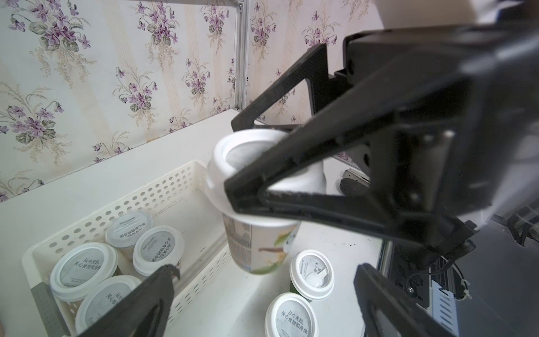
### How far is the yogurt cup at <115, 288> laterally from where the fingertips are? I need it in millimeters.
Roughly 199 mm to the left.

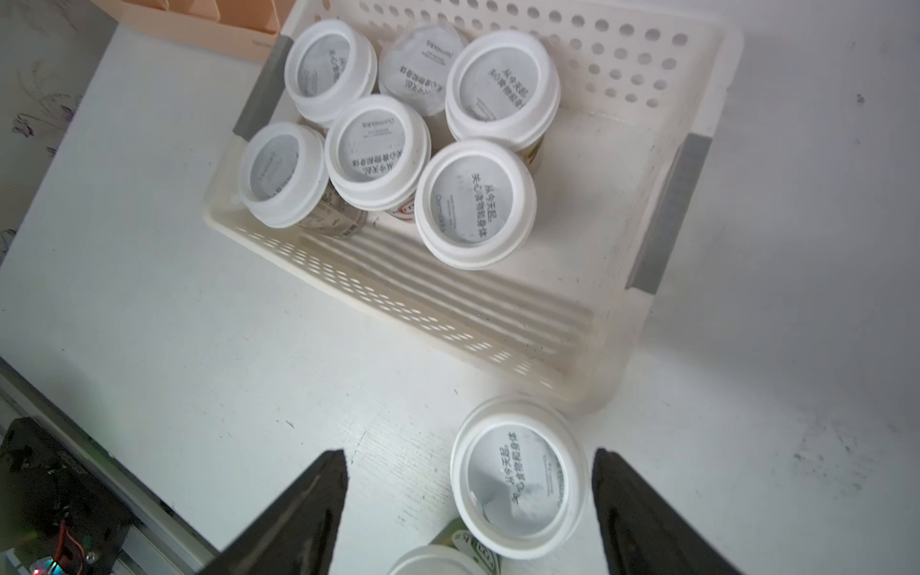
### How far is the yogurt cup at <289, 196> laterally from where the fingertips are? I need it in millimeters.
Roughly 118 mm to the left.

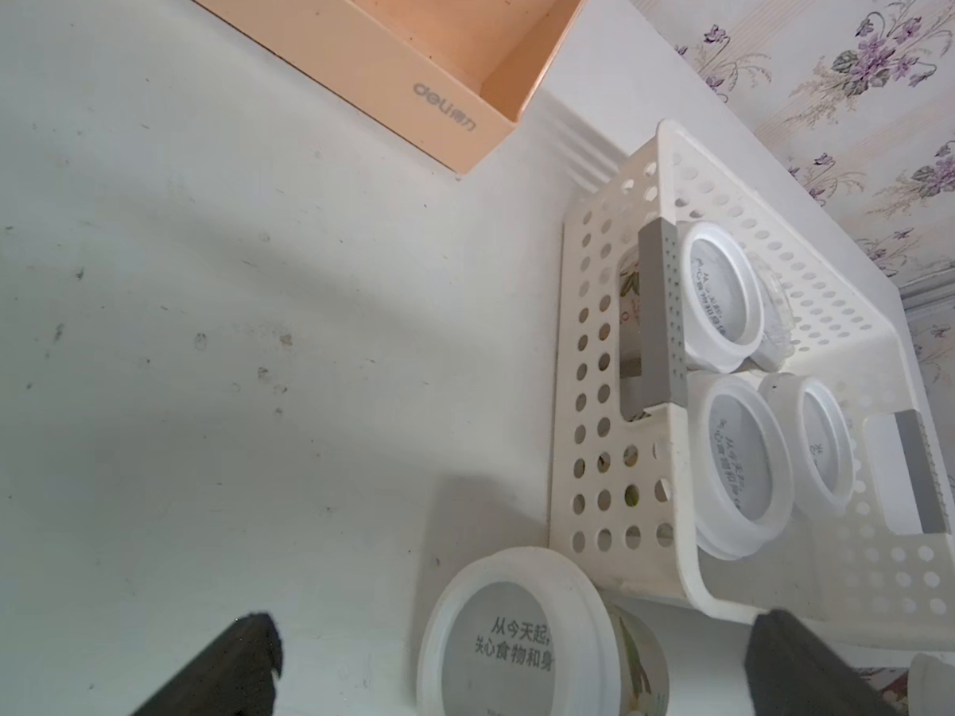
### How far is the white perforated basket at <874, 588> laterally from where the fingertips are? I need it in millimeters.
Roughly 241 mm to the right.

